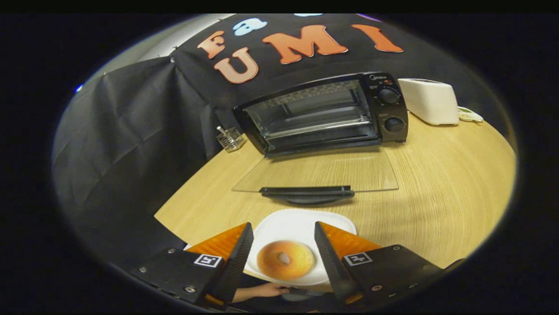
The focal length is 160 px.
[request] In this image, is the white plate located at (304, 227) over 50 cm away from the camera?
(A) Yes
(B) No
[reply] (B)
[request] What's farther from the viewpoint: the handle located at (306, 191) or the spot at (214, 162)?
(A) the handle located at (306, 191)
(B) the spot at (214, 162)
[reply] (B)
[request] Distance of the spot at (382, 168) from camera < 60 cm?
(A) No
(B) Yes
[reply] (B)
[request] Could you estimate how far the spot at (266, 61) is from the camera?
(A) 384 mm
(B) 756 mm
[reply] (B)
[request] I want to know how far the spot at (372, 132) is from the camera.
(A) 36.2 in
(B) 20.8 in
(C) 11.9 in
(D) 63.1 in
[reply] (C)
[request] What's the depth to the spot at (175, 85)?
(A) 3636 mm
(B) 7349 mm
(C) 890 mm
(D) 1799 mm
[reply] (C)
